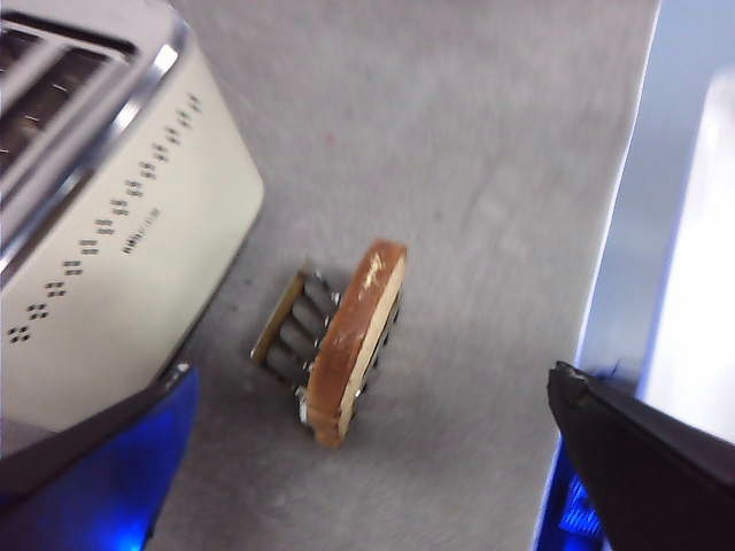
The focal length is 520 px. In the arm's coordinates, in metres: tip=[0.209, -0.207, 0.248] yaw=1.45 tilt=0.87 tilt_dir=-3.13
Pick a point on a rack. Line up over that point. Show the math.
Rack: at (288, 333)
Going straight down, the gripper lands at: (434, 491)
Error right in the image ≈ -0.093 m
Error up in the image ≈ 0.099 m
Image right, in the arm's axes = (cos(yaw), sin(yaw)) = (cos(1.45), sin(1.45)) = (0.121, 0.993)
Image up, in the arm's axes = (-sin(yaw), cos(yaw)) = (-0.993, 0.121)
Move = error right × image right + error up × image up = -0.093 × (0.121, 0.993) + 0.099 × (-0.993, 0.121) = (-0.110, -0.080) m
Target = tip + move = (0.209, -0.207) + (-0.110, -0.080) = (0.099, -0.287) m
Distance to move = √((-0.110)² + (-0.080)²) = 0.136 m
Lined up to begin with (within 0.02 m)? 0.136 ≥ 0.02, so no
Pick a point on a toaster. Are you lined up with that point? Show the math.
Toaster: at (109, 217)
Going straight down, the gripper lands at: (434, 491)
Error right in the image ≈ -0.158 m
Error up in the image ≈ 0.123 m
Image right, in the arm's axes = (cos(yaw), sin(yaw)) = (cos(1.45), sin(1.45)) = (0.121, 0.993)
Image up, in the arm's axes = (-sin(yaw), cos(yaw)) = (-0.993, 0.121)
Move = error right × image right + error up × image up = -0.158 × (0.121, 0.993) + 0.123 × (-0.993, 0.121) = (-0.141, -0.142) m
Target = tip + move = (0.209, -0.207) + (-0.141, -0.142) = (0.068, -0.349) m
Distance to move = √((-0.141)² + (-0.142)²) = 0.200 m
Lined up (within 0.02 m)? 0.200 ≥ 0.02, so no
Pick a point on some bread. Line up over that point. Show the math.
Bread: at (357, 338)
Going straight down, the gripper lands at: (434, 491)
Error right in the image ≈ -0.024 m
Error up in the image ≈ 0.052 m
Image right, in the arm's axes = (cos(yaw), sin(yaw)) = (cos(1.45), sin(1.45)) = (0.121, 0.993)
Image up, in the arm's axes = (-sin(yaw), cos(yaw)) = (-0.993, 0.121)
Move = error right × image right + error up × image up = -0.024 × (0.121, 0.993) + 0.052 × (-0.993, 0.121) = (-0.055, -0.018) m
Target = tip + move = (0.209, -0.207) + (-0.055, -0.018) = (0.154, -0.225) m
Distance to move = √((-0.055)² + (-0.018)²) = 0.058 m
Lined up to begin with (within 0.02 m)? 0.058 ≥ 0.02, so no
